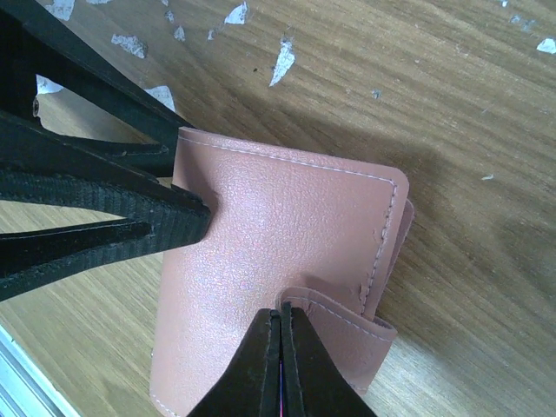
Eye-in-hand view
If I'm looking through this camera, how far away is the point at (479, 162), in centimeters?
about 9.3 cm

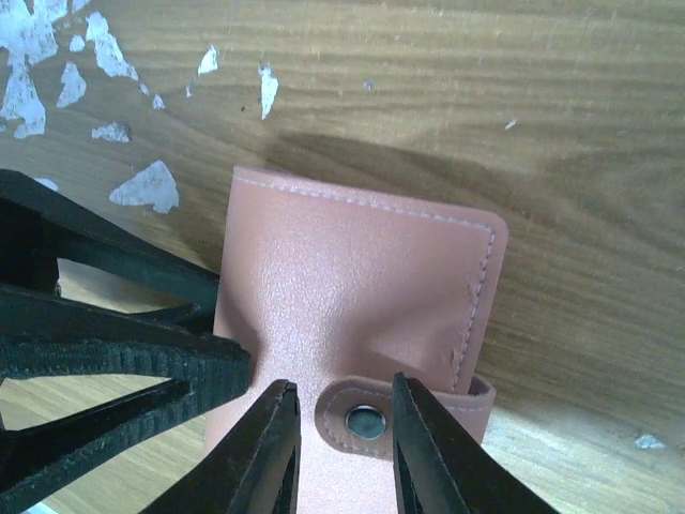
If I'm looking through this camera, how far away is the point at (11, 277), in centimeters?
about 11.9 cm

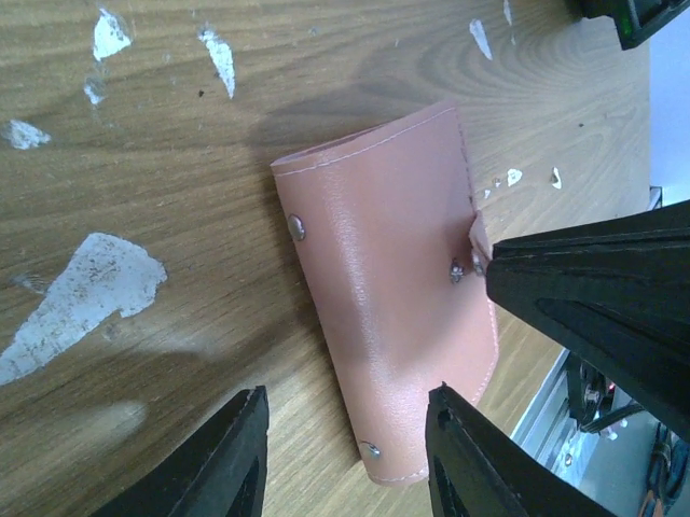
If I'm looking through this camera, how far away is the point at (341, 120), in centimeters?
about 12.8 cm

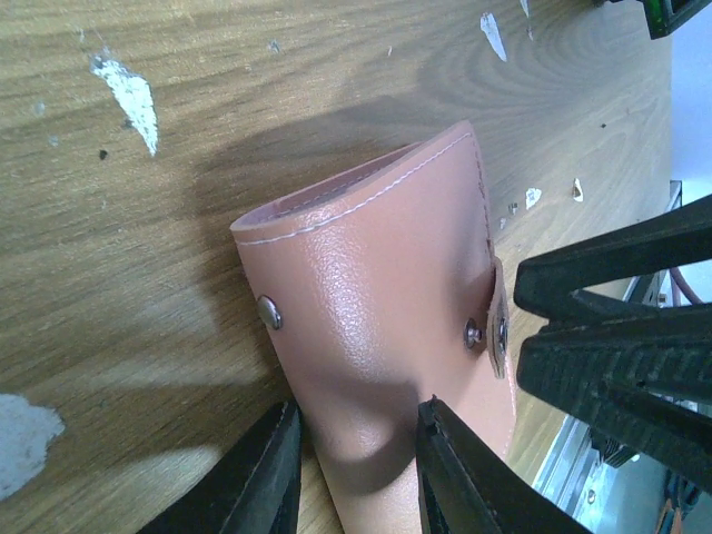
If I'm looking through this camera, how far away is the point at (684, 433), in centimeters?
about 9.0 cm

